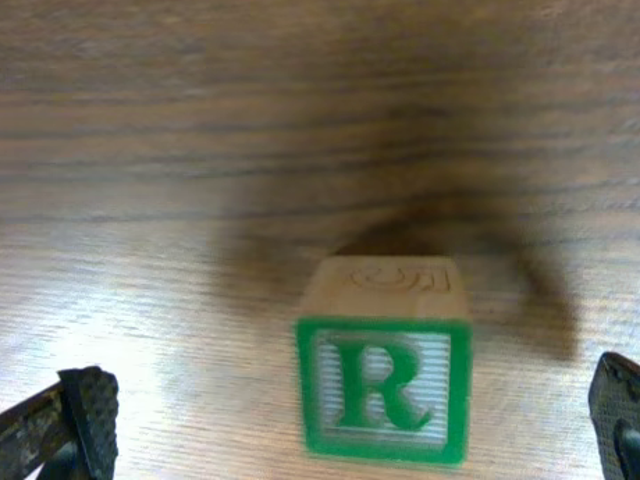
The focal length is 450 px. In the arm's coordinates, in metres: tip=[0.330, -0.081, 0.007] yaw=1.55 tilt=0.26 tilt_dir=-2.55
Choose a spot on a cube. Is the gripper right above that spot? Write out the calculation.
Cube: at (384, 329)
Spot straight below the gripper: (336, 390)
Error right in the picture ≈ 0.011 m
Error up in the picture ≈ 0.021 m
Picture right, in the arm's axes = (cos(yaw), sin(yaw)) = (cos(1.55), sin(1.55)) = (0.021, 1.000)
Picture up, in the arm's axes = (-sin(yaw), cos(yaw)) = (-1.000, 0.021)
Move = error right · picture right + error up · picture up = 0.011 · (0.021, 1.000) + 0.021 · (-1.000, 0.021) = (-0.021, 0.011) m
New position = tip + move = (0.330, -0.081) + (-0.021, 0.011) = (0.309, -0.070) m
Distance to move = √((-0.021)² + 0.011²) = 0.024 m
Lined up (within 0.02 m)? 0.024 ≥ 0.02, so no
